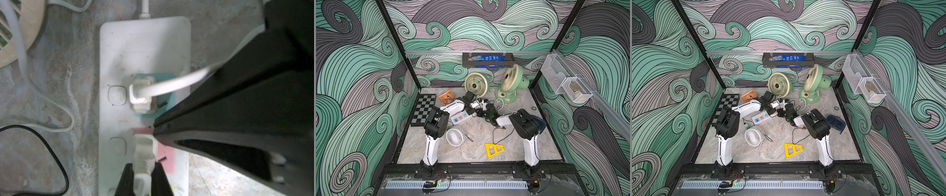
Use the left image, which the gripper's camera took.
**Question:** From where this photo was taken, how far away is the white plug located at (143, 147)? Use a full sentence.
**Answer:** In this image, the depth of the white plug located at (143, 147) is roughly 3.7in.

**Question:** Please report the distance between the lens and the spot at (27, 35). Use a full sentence.
**Answer:** The distance from the camera to the spot at (27, 35) is 4.1in.

**Question:** Checking: how far is the white power strip located at (141, 47) from my camera right now? Use a full sentence.
**Answer:** Measured from the camera, the white power strip located at (141, 47) is 4.1in away.

